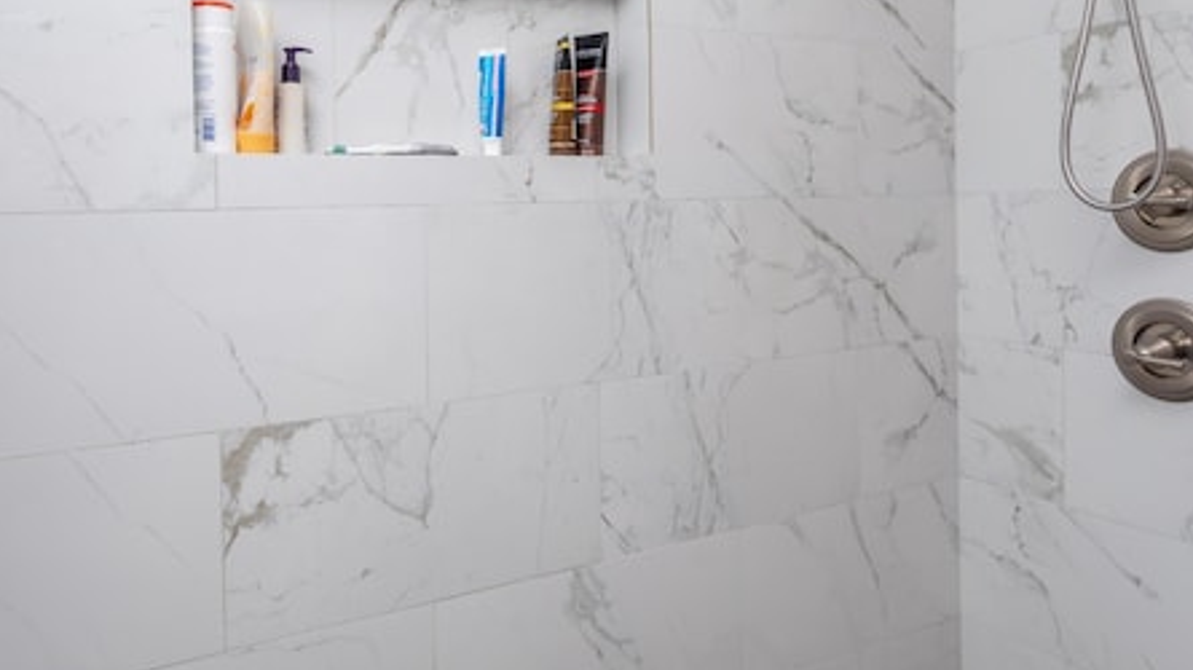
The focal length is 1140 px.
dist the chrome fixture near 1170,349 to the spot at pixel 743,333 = 0.66 m
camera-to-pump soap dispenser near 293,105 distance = 1.58 m
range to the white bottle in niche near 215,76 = 1.50 m
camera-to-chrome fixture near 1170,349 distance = 1.80 m
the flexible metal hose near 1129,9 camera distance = 1.63 m
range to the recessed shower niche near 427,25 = 1.73 m
